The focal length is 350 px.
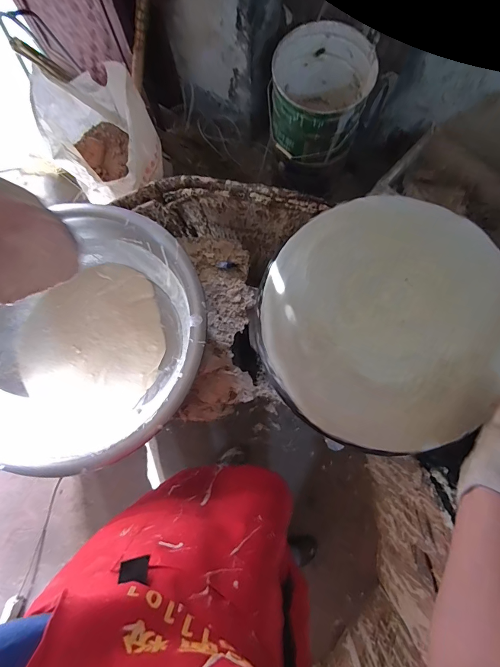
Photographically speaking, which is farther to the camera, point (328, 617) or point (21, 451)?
point (328, 617)

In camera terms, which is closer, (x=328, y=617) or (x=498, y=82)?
(x=498, y=82)

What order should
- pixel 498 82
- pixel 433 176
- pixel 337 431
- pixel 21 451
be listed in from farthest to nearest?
pixel 433 176, pixel 498 82, pixel 21 451, pixel 337 431

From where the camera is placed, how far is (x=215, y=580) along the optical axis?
0.40m

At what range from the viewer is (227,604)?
0.38m

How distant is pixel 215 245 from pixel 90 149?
0.64m

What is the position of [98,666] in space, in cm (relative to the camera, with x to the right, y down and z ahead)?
(-10.3, 22.5, 23.4)

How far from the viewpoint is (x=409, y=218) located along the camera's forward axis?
52.7 centimetres

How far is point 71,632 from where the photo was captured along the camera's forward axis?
248 mm

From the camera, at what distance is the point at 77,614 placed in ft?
0.86

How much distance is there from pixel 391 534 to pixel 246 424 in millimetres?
603

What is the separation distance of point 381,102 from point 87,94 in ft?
3.34

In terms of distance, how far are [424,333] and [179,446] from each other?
1.05 metres

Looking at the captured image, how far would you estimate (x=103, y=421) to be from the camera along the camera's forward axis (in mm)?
767

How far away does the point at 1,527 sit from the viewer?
128.7cm

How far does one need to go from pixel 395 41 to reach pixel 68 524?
6.581 feet

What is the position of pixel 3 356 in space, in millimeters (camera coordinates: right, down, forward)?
(-544, 51, 762)

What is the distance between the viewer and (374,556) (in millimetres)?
1234

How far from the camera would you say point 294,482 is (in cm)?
133.9

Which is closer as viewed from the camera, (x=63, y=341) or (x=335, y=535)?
(x=63, y=341)

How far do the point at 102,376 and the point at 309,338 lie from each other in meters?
0.50

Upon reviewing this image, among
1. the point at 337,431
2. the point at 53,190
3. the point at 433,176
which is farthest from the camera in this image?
the point at 53,190

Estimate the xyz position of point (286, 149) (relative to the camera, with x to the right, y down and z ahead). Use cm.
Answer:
(12.6, -62.6, 117.7)
